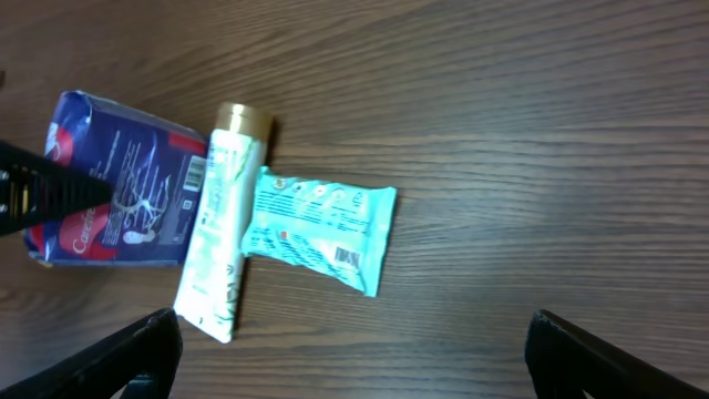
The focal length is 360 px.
Find the depth of the packet at (321, 221).
[A] 0.140 meters
[B] 0.296 meters
[B]

Looking at the image, how far left or right of the fingertips is the packet at (321, 221)?
[A] 0.025 meters to the left
[B] 0.025 meters to the right
[A]

